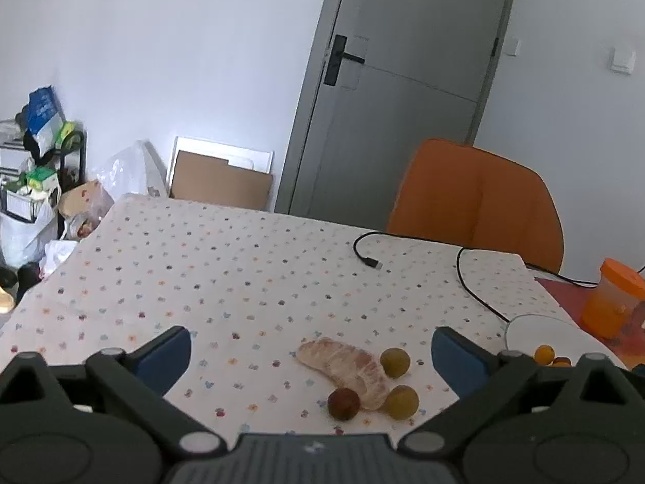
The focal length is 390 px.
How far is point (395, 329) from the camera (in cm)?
39.4
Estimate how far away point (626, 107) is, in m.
0.844
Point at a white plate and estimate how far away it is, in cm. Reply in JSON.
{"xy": [542, 328], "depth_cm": 40.4}
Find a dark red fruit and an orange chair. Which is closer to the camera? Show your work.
Dark red fruit: at (343, 404), depth ≈ 26.9 cm
Orange chair: at (477, 199), depth ≈ 83.8 cm
Comparison: 26.9 < 83.8
Closer to the camera: dark red fruit
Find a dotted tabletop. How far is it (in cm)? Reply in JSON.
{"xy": [214, 266], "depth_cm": 42.3}
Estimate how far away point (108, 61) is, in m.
1.444
